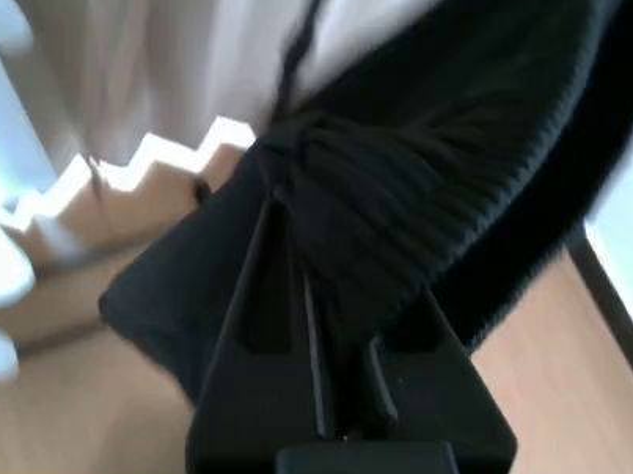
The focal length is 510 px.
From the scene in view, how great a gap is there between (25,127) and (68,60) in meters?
0.15

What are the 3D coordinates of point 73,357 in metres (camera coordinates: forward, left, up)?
(1.123, 0.545, -0.268)

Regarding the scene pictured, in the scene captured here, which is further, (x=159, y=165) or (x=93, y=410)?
(x=159, y=165)

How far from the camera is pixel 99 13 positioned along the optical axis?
0.70 meters

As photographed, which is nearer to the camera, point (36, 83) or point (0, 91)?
point (0, 91)

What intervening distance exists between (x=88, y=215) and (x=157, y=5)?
24.23 inches

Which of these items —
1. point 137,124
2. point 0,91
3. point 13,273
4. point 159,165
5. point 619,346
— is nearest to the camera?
point 0,91

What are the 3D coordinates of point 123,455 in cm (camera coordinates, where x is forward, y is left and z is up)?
(108.6, 41.4, -46.8)

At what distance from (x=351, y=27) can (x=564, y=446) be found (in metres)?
1.17

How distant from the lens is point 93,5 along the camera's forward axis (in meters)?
0.68

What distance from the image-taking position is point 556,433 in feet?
4.53

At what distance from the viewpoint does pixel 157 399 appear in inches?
45.10

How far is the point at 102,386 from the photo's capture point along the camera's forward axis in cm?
112.0

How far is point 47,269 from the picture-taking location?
1159 mm

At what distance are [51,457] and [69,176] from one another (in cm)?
64.3

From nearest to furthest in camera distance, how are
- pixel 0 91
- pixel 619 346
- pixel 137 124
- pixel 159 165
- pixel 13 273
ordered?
pixel 0 91
pixel 13 273
pixel 137 124
pixel 159 165
pixel 619 346

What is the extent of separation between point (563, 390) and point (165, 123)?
123.6cm

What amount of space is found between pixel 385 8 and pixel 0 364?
94.7 centimetres

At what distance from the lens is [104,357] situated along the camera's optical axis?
1.14 meters

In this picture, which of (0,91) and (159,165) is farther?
(159,165)

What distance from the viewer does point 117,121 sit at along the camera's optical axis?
38.69 inches

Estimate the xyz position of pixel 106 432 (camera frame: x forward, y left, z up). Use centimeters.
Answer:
(109.2, 45.5, -42.1)

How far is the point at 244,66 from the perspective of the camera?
112.3 centimetres
